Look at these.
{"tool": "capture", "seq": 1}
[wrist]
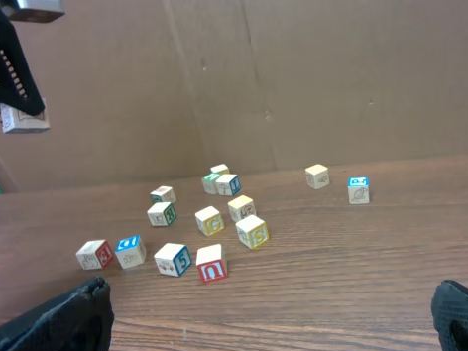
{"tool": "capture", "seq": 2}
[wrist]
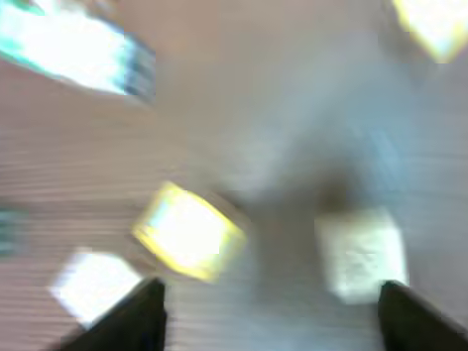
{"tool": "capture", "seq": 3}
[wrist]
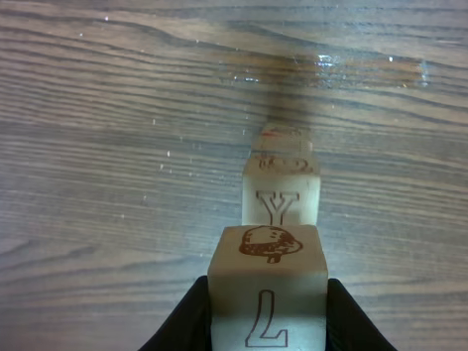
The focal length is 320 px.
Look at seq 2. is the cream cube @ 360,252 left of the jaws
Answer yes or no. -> No.
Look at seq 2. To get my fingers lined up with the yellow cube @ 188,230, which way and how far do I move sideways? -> 41 millimetres left.
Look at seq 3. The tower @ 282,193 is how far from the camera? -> 126 millimetres.
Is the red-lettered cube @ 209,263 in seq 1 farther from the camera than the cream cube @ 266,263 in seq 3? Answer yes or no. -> Yes.
